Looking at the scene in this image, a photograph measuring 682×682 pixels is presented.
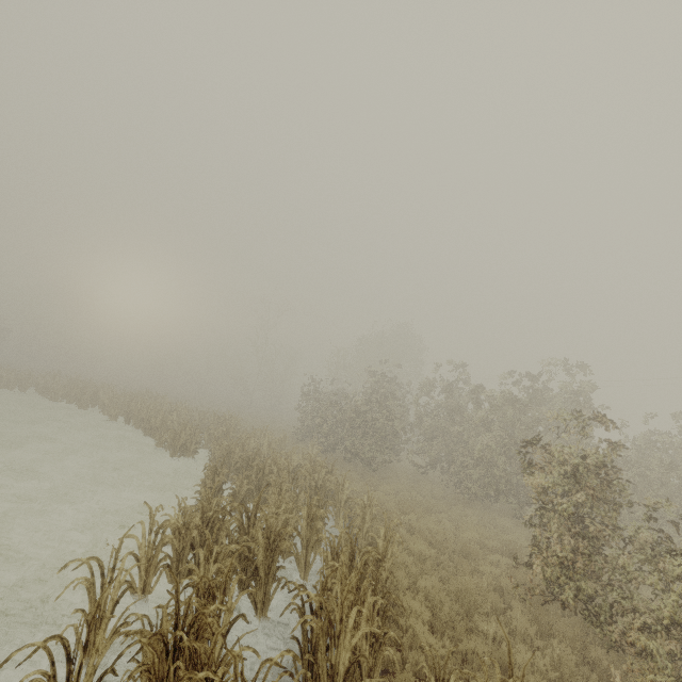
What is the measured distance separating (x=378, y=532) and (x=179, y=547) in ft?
16.9

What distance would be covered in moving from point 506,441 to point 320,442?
10.8 metres

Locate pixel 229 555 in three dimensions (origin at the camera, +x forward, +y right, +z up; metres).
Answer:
(6.63, -2.16, -4.17)

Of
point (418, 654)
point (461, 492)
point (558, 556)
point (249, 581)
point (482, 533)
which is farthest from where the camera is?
point (461, 492)

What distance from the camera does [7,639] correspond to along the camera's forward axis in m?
5.26

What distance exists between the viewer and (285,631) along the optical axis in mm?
6023

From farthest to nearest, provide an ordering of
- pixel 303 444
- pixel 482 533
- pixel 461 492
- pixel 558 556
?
pixel 303 444 → pixel 461 492 → pixel 482 533 → pixel 558 556

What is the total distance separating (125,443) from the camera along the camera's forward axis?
18266 millimetres

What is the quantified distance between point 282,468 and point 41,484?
8.06 metres

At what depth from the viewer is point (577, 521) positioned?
7082mm

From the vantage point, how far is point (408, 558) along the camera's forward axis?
26.9ft

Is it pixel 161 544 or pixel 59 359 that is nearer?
pixel 161 544

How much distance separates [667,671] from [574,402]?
11.6m

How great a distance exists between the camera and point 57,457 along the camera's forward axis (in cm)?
1433

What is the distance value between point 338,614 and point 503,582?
575cm

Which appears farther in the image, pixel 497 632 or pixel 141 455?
pixel 141 455

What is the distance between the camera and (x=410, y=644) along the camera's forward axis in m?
5.71

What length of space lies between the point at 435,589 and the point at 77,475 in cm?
1310

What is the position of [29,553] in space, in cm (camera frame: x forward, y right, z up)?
(759, -693, -473)

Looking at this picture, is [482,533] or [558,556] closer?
[558,556]

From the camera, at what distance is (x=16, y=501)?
9875 millimetres

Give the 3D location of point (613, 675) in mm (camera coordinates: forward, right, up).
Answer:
(5316, 4245, -5208)

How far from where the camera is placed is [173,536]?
6.25 metres
